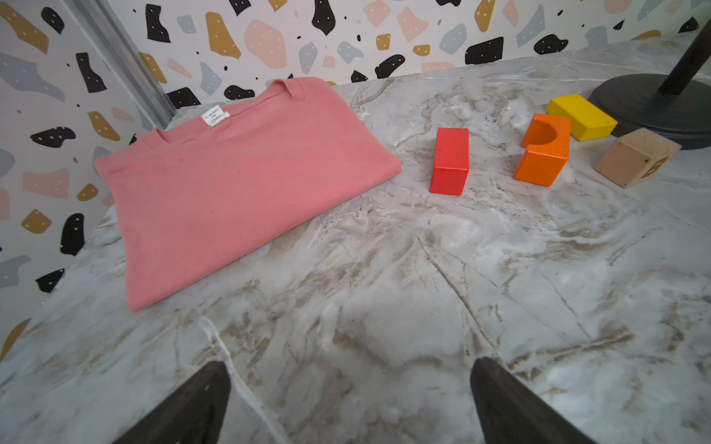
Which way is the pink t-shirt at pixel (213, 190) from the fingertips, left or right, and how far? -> left: 14.5 cm
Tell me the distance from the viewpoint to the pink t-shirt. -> about 26.0 cm
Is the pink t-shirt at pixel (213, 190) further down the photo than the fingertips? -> no
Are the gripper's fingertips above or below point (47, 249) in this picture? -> below
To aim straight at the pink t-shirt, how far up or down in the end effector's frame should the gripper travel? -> up: 0.4 cm
